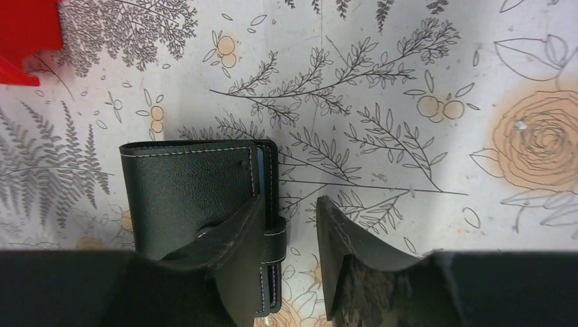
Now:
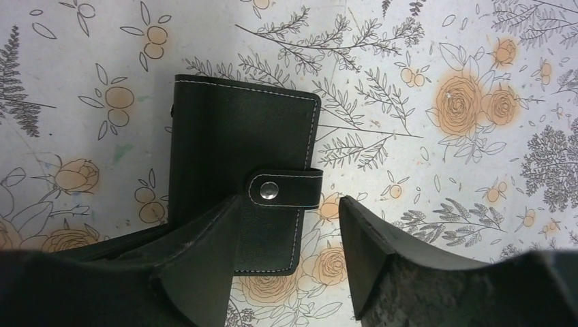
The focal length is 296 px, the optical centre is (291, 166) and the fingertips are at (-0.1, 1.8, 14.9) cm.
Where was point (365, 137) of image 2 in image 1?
[365, 195]
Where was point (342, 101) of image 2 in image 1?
[329, 152]
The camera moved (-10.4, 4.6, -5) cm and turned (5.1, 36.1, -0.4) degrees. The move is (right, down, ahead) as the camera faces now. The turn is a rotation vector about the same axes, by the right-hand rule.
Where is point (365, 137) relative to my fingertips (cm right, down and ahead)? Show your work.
Same point in image 1: (365, 195)
Lens distortion: small
Without the rotation = (365, 195) rotated by (-5.1, -36.1, 0.4) degrees = (170, 225)
Disparity in x = 170 − 365 = -195 px
Pixels from centre = 170 − 291 = -121 px
Depth = (focal length × move right − pixels from centre × move ahead) / disparity = (296 × (-10.4) − (-121) × (-5)) / (-195) = (-3078.4 − 605) / (-195) = -3683.4 / (-195) = 18.9 cm
Right of the camera = (x − centre x) × depth / focal length = (365 − 291) × 18.9 / 296 = 4.7 cm
Down from the camera = (y − centre y) × depth / focal length = (137 − 166) × 18.9 / 296 = -1.9 cm
From the fingertips = (right, down, depth) − fingertips = (4.7, -1.9, 18.9) − (-0.1, 1.8, 14.9) = (4.8, -3.7, 4.0) cm
Between the fingers? no
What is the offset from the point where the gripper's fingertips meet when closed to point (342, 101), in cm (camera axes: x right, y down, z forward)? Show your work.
Same point in image 1: (329, 152)
Lens distortion: small
Without the rotation = (329, 152) rotated by (-5.1, -36.1, 0.4) degrees = (128, 179)
Disparity in x = 128 − 342 = -214 px
Pixels from centre = 128 − 291 = -163 px
Depth = (focal length × move right − pixels from centre × move ahead) / disparity = (296 × (-10.4) − (-163) × (-5)) / (-214) = (-3078.4 − 815) / (-214) = -3893.4 / (-214) = 18.2 cm
Right of the camera = (x − centre x) × depth / focal length = (342 − 291) × 18.2 / 296 = 3.1 cm
Down from the camera = (y − centre y) × depth / focal length = (101 − 166) × 18.2 / 296 = -4.0 cm
From the fingertips = (right, down, depth) − fingertips = (3.1, -4.0, 18.2) − (-0.1, 1.8, 14.9) = (3.2, -5.8, 3.3) cm
Between the fingers? no
